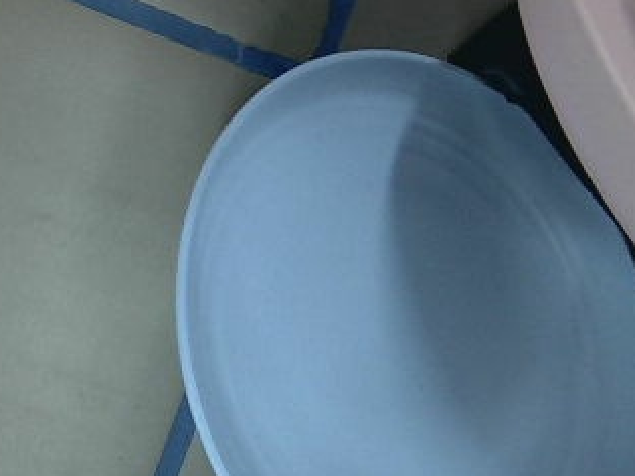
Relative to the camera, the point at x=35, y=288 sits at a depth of 37.6 cm.
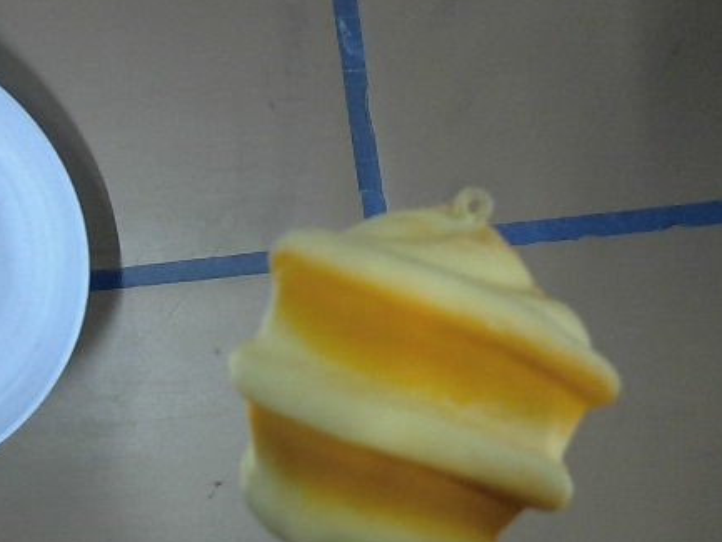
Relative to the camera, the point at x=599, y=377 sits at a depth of 14.1 cm.
